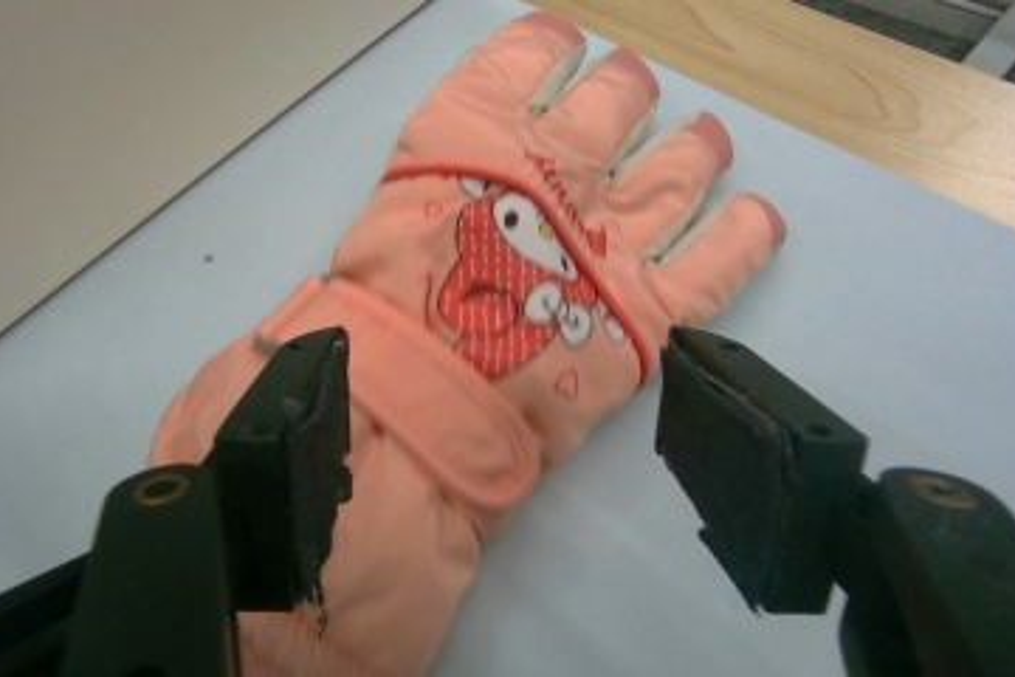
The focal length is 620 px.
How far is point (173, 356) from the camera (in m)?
0.20
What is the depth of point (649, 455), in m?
0.17
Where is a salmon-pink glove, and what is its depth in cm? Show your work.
Position in the image: (531, 255)
Edges: (333, 272), (560, 461)
Size in pixels = √((560 − 333)² + (461 − 272)²) = 295 px
Real size ≈ 7.1 cm
Distance = focal length × real size / size in pixels = 620 × 7.1 / 295 = 14.9 cm
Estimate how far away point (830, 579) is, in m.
0.07
